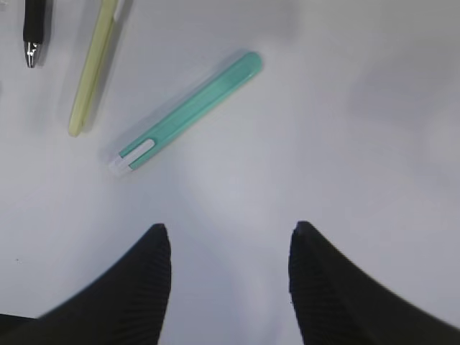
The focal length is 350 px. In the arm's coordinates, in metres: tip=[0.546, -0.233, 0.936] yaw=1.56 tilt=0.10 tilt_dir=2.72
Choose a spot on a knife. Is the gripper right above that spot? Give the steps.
Knife: at (188, 109)
Spot straight below the gripper: (216, 128)
Error right in the image ≈ -0.019 m
Error up in the image ≈ 0.016 m
Image right, in the arm's axes = (cos(yaw), sin(yaw)) = (cos(1.56), sin(1.56)) = (0.011, 1.000)
Image up, in the arm's axes = (-sin(yaw), cos(yaw)) = (-1.000, 0.011)
Move = error right · image right + error up · image up = -0.019 · (0.011, 1.000) + 0.016 · (-1.000, 0.011) = (-0.016, -0.019) m
Target = tip + move = (0.546, -0.233) + (-0.016, -0.019) = (0.530, -0.252) m
Length of the move = √((-0.016)² + (-0.019)²) = 0.025 m
Lined up (within 0.02 m)? 0.025 ≥ 0.02, so no
